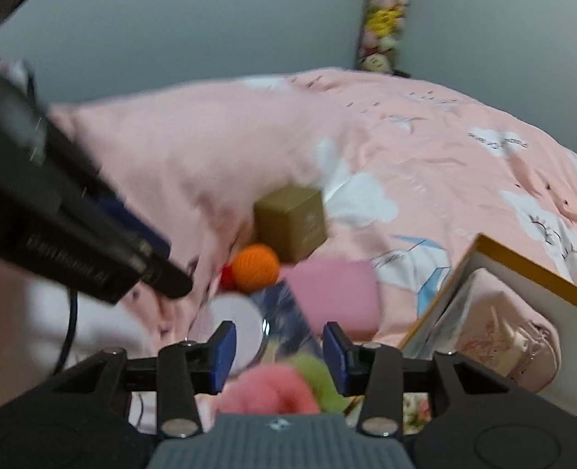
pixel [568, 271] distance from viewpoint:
386 millimeters
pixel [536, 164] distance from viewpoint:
629 millimeters
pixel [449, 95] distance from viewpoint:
1102 millimeters
